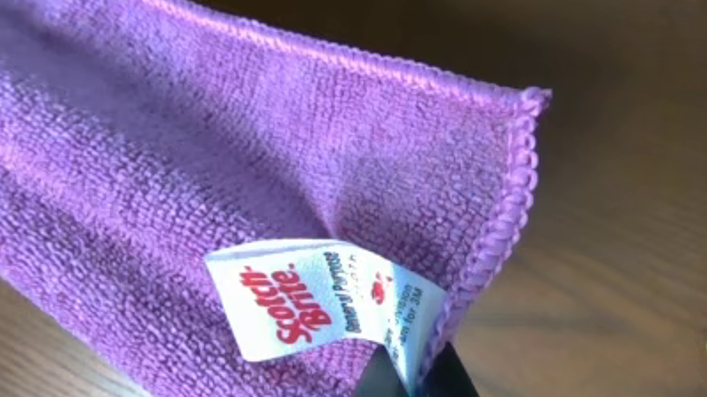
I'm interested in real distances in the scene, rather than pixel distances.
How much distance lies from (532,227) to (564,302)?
0.043m

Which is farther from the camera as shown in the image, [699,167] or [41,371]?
[41,371]

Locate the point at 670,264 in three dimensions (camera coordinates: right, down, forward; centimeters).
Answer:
(16.9, 3.6, 29.2)

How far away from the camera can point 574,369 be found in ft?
0.987

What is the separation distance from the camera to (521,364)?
0.307 m

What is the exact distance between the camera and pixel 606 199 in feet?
0.985

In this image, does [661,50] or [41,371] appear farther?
[41,371]

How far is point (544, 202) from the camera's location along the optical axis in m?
0.307

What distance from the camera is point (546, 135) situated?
30.7 centimetres

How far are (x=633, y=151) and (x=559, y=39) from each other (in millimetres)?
74

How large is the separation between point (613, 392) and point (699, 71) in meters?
0.178

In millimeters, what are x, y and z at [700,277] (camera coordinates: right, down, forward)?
(183, 42, 289)

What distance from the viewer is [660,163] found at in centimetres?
29.5

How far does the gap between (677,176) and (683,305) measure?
6.9 centimetres

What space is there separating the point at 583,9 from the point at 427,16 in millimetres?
87

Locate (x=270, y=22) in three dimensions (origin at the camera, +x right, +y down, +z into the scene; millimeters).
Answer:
(-49, -105, 342)

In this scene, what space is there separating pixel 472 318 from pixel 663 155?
13.6cm

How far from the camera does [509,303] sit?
0.309 metres

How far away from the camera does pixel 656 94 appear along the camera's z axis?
0.296 metres

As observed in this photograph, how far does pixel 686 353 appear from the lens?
28.9 centimetres
